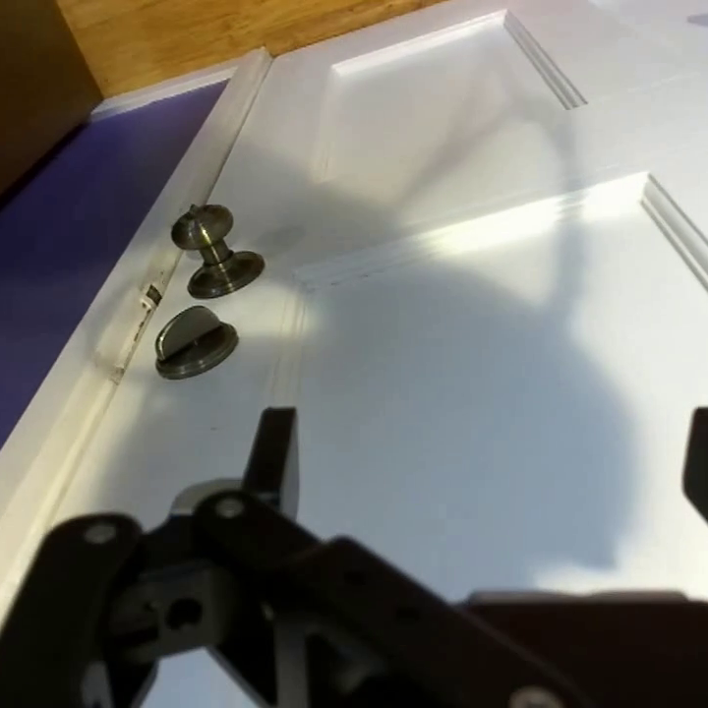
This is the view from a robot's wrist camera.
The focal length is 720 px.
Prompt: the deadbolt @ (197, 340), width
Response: 5.7 centimeters

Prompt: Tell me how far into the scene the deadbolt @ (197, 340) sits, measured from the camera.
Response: 52.1 centimeters

